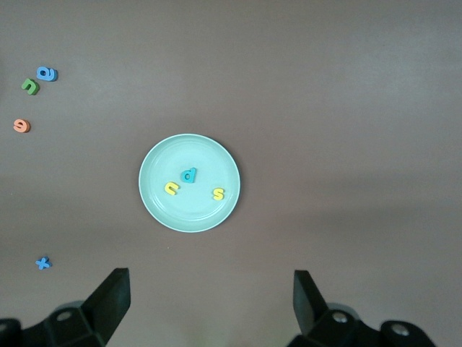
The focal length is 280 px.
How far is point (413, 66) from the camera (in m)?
0.52
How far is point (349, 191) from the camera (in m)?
0.57
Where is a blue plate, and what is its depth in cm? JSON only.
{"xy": [188, 162], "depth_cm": 56.0}
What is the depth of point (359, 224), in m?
0.58
